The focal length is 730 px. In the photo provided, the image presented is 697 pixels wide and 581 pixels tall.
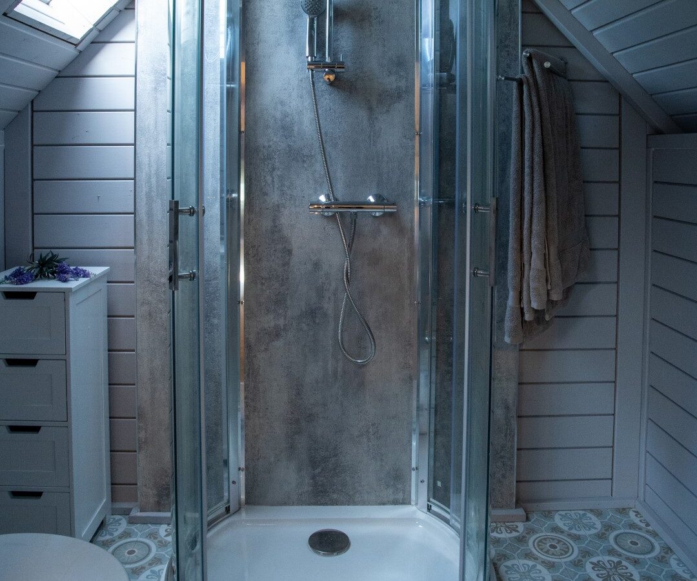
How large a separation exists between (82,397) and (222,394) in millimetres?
469

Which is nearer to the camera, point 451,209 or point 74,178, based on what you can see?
point 451,209

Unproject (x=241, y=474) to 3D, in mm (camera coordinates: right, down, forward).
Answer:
(-363, 620, 2461)

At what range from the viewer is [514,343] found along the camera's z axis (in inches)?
96.7

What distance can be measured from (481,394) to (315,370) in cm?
80

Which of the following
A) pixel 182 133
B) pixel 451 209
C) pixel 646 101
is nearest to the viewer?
pixel 182 133

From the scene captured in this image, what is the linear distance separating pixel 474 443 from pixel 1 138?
1878 millimetres

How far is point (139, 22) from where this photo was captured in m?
2.40

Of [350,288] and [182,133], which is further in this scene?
[350,288]

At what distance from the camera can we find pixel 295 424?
2.47m

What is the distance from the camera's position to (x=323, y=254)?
2.41 m

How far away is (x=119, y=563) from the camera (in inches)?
58.3

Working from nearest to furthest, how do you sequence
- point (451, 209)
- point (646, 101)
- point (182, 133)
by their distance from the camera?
point (182, 133) → point (451, 209) → point (646, 101)

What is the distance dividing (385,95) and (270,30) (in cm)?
42

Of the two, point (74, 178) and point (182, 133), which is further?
point (74, 178)

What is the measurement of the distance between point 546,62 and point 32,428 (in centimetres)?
203

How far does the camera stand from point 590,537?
247 centimetres

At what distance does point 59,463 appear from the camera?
231 cm

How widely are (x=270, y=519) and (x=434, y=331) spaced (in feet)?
2.72

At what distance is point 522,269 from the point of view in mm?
2398

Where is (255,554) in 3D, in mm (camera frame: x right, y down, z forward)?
(-285, 814, 2246)

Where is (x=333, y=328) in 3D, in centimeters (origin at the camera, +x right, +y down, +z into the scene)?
(-5, 13, 244)

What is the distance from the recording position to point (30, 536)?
5.06 feet
